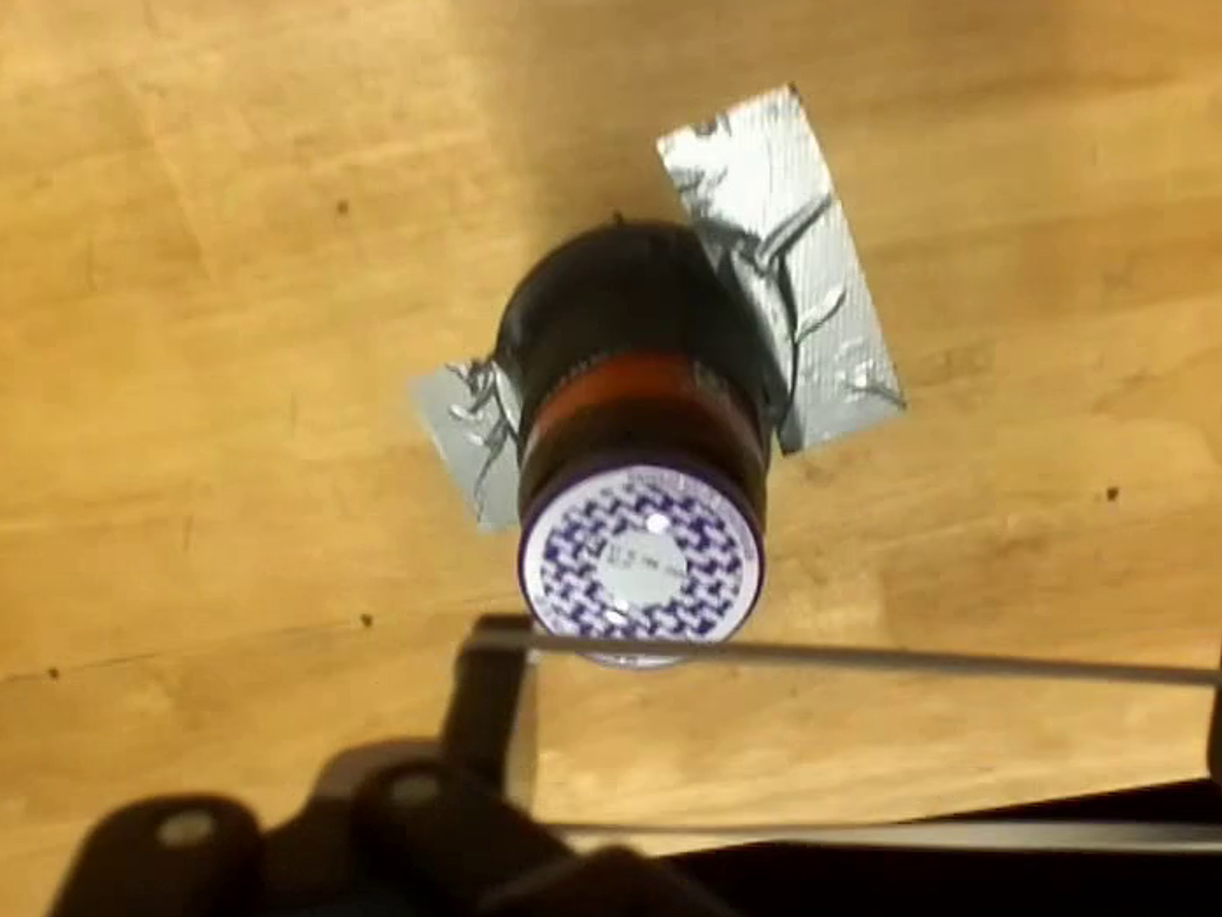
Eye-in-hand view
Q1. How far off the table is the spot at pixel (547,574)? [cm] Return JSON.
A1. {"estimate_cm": 13.5}

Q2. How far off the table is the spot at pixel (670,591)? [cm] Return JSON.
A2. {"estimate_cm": 13.4}

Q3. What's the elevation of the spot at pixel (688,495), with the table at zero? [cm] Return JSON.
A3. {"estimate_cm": 13.5}

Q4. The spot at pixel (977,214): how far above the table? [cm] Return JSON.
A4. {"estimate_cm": 0.0}

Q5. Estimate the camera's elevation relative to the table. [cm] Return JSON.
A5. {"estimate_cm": 42.4}

